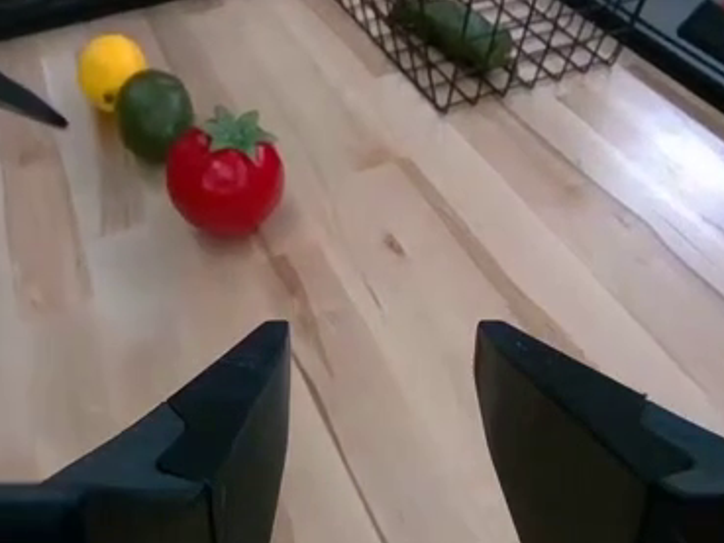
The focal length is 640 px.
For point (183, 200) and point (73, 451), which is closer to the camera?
point (73, 451)

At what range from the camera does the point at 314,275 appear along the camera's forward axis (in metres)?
0.370

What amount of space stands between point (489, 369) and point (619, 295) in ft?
0.942

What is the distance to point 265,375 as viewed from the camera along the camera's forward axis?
0.083 m

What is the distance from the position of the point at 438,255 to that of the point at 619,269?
0.339 feet

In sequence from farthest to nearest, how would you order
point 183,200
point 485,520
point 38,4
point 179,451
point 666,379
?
1. point 38,4
2. point 183,200
3. point 666,379
4. point 485,520
5. point 179,451

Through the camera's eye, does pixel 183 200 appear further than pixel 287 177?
No

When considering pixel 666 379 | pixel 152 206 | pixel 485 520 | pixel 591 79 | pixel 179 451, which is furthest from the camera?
pixel 591 79

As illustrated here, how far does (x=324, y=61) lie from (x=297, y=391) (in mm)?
303

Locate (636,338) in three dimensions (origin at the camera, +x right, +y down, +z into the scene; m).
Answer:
(0.144, 0.035, 0.342)

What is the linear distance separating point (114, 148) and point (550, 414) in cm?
43.0

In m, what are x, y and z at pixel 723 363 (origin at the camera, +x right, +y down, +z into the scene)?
(0.183, 0.047, 0.332)

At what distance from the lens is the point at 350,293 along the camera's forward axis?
1.185ft

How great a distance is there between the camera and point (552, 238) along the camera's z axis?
0.390 meters

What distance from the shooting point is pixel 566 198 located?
1.350 ft

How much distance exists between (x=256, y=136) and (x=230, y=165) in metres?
0.025

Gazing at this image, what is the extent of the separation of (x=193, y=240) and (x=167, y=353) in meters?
0.082

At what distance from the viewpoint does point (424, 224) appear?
39.7 centimetres

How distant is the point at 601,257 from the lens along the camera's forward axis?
0.379 meters

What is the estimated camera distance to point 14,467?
294mm

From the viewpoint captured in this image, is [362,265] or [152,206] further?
[152,206]

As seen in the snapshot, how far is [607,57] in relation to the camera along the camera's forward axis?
516 millimetres

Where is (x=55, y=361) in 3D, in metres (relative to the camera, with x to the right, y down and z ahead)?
(-0.161, 0.047, 0.331)
